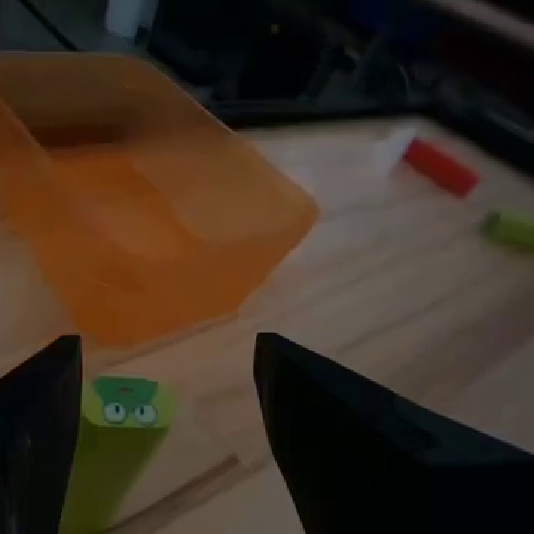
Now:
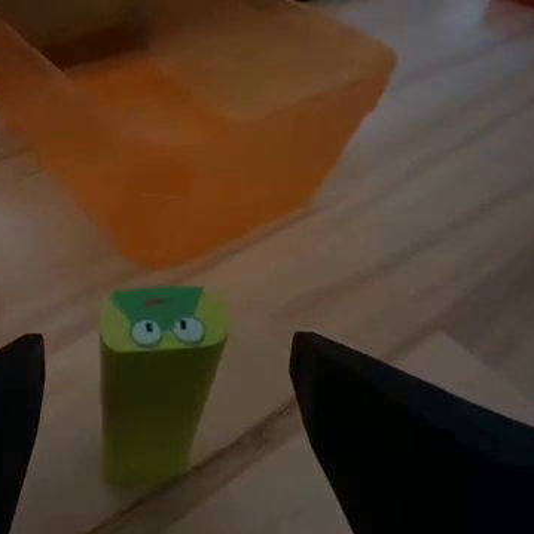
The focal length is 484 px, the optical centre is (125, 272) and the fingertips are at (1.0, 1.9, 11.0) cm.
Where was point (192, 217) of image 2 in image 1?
[145, 311]
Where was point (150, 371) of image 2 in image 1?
[112, 442]
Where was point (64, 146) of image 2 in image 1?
[46, 227]
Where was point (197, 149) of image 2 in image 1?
[161, 263]
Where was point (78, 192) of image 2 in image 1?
[49, 267]
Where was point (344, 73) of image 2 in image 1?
[279, 214]
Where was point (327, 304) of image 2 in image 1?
[241, 399]
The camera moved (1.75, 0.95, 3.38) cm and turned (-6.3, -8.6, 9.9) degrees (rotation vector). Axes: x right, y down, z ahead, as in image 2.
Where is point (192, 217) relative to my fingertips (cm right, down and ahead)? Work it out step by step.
Same point in image 1: (145, 311)
Lens distortion: small
Corrected for the turn = (145, 311) rotated by (6.3, 8.6, -9.9) degrees = (220, 248)
Disparity in y = 248 - 217 = 31 px
Pixels from centre = 248 - 272 = -24 px
Depth = (focal length × move down - pixels from centre × move ahead) / disparity = (484 × 0.95 - (-24) × 3.38) / 31 = (459.8 - (-81.12)) / 31 = 540.92 / 31 = 17.4 cm
Right of the camera = (x - centre x) × depth / focal length = (192 - 125) × 17.4 / 484 = 2.4 cm
Down from the camera = (y - centre y) × depth / focal length = (217 - 272) × 17.4 / 484 = -2.0 cm
Offset = (right, down, depth) - fingertips = (2.4, -2.0, 17.4) - (1.0, 1.9, 11.0) = (1.4, -3.9, 6.4) cm
Is that point where the fingertips would close? no
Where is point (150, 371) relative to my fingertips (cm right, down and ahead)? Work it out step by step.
Same point in image 1: (112, 442)
Lens distortion: small
Corrected for the turn = (112, 442) rotated by (6.3, 8.6, -9.9) degrees = (208, 379)
Disparity in x = 208 - 150 = 58 px
Pixels from centre = 208 - 125 = 83 px
Depth = (focal length × move right - pixels from centre × move ahead) / disparity = (484 × 1.75 - 83 × 3.38) / 58 = (847 - 280.54) / 58 = 566.46 / 58 = 9.8 cm
Right of the camera = (x - centre x) × depth / focal length = (150 - 125) × 9.8 / 484 = 0.5 cm
Down from the camera = (y - centre y) × depth / focal length = (371 - 272) × 9.8 / 484 = 2.0 cm
Offset = (right, down, depth) - fingertips = (0.5, 2.0, 9.8) - (1.0, 1.9, 11.0) = (-0.5, 0.1, -1.2) cm
Is that point where the fingertips would close? yes
